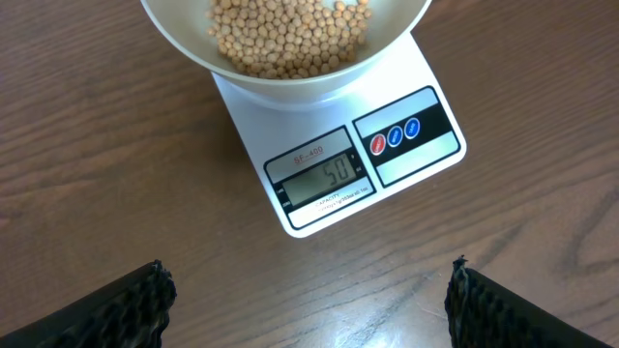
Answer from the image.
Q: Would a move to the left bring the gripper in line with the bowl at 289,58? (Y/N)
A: Y
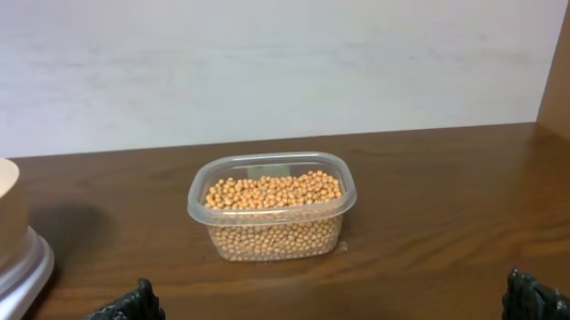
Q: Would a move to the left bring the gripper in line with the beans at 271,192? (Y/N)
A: Y
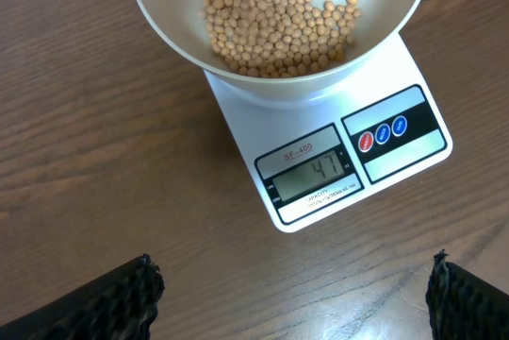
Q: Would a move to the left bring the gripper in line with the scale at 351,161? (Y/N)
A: N
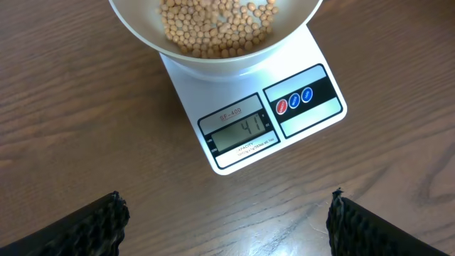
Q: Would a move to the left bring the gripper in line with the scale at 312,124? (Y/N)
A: N
